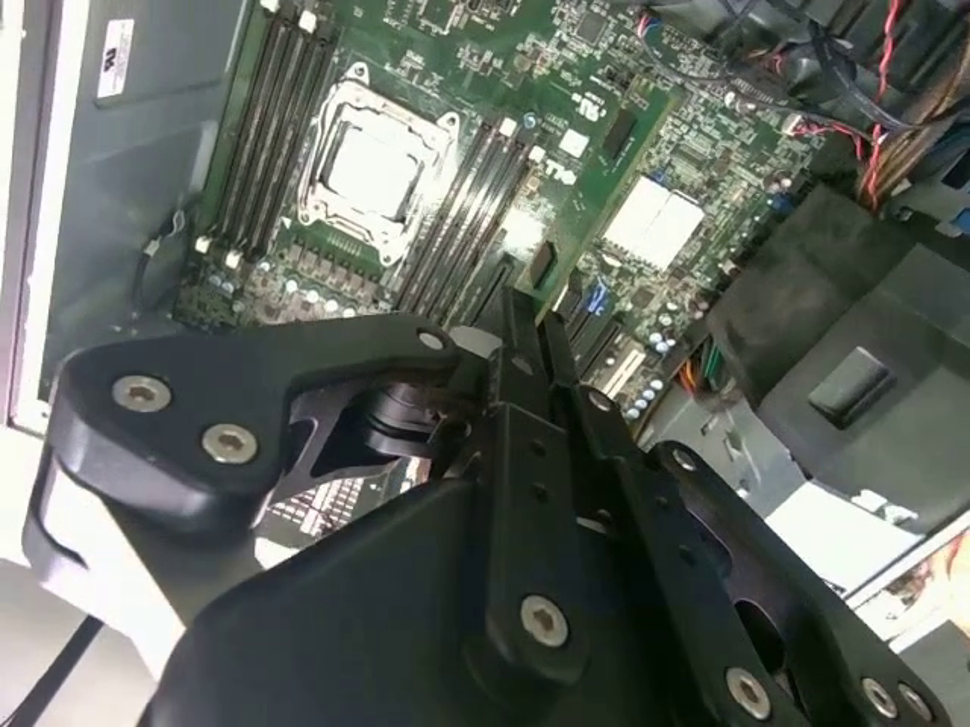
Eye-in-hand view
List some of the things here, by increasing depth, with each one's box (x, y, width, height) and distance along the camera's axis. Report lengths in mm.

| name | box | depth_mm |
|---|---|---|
| black RAM slot | [529, 241, 29, 48] | 170 |
| black cable | [809, 21, 161, 109] | 239 |
| red cable | [864, 0, 38, 211] | 262 |
| black RAM slot | [217, 14, 76, 221] | 324 |
| black RAM slot | [247, 39, 85, 223] | 339 |
| green motherboard | [174, 0, 644, 420] | 343 |
| black RAM slot | [424, 145, 103, 176] | 358 |
| black cable | [130, 209, 56, 108] | 360 |
| black RAM slot | [230, 29, 81, 218] | 362 |
| black RAM slot | [397, 124, 99, 186] | 383 |
| black RAM slot | [573, 314, 50, 66] | 397 |
| black cable | [0, 616, 103, 111] | 1338 |

